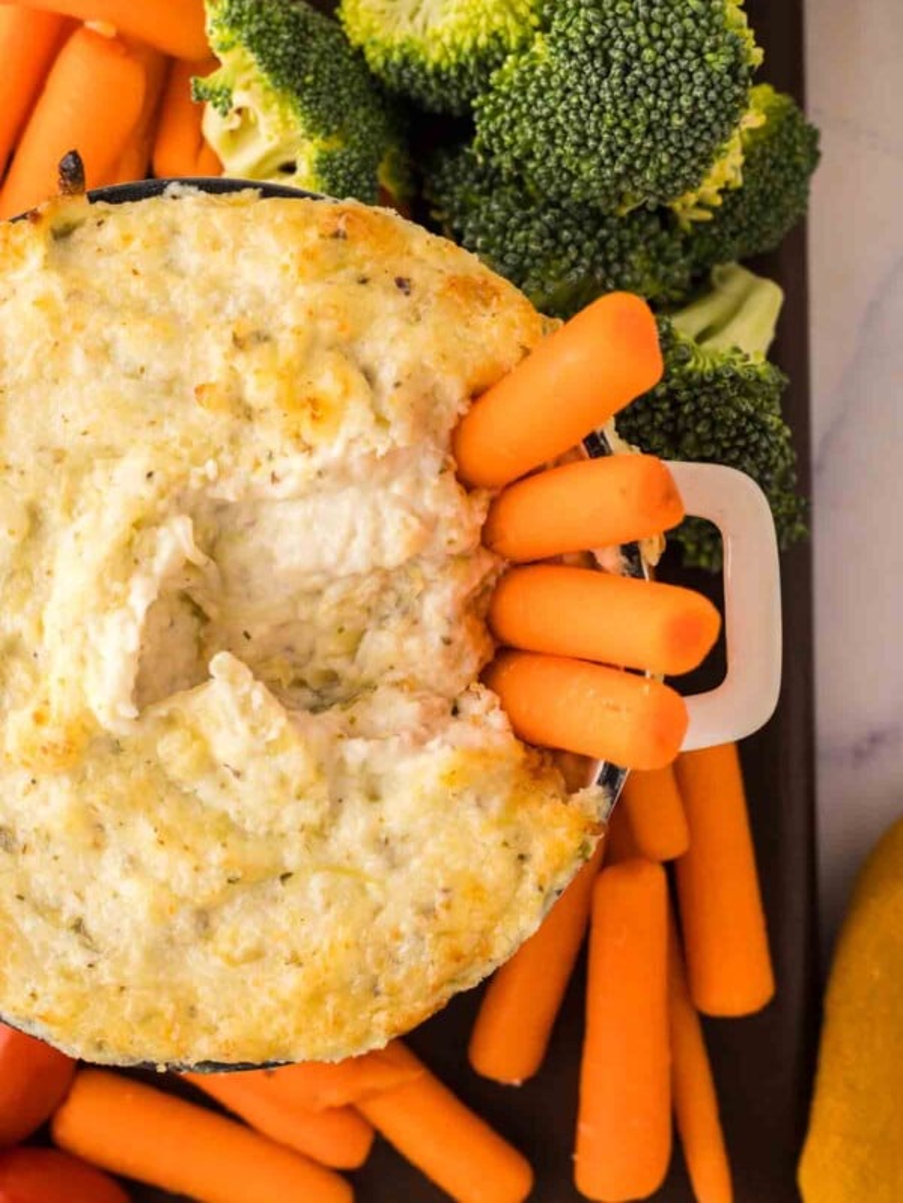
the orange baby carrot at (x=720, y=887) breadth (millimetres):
15
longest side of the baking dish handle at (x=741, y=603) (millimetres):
42
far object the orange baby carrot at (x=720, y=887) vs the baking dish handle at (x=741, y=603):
orange baby carrot
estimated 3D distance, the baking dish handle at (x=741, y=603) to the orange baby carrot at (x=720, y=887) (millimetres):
81
